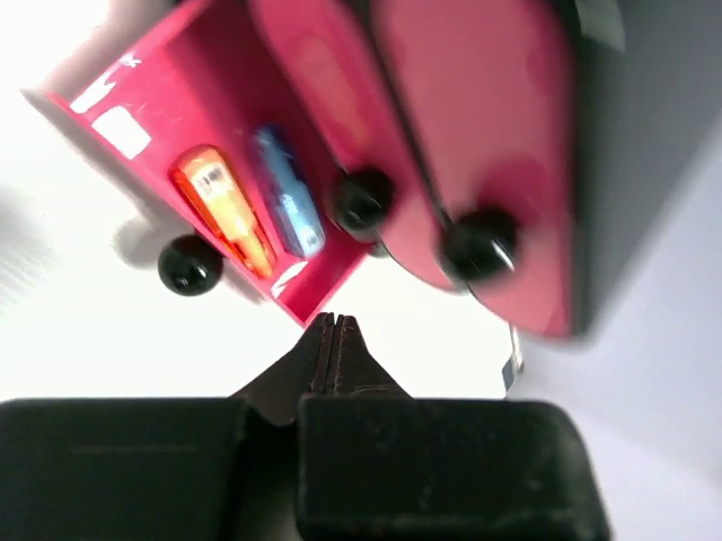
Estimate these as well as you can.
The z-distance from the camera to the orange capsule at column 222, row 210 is 22.5 centimetres.
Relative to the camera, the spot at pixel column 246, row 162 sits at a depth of 23.5 centimetres.
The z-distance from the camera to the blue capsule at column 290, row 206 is 25.1 centimetres.
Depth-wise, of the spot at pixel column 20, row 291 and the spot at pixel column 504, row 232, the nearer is the spot at pixel column 504, row 232.
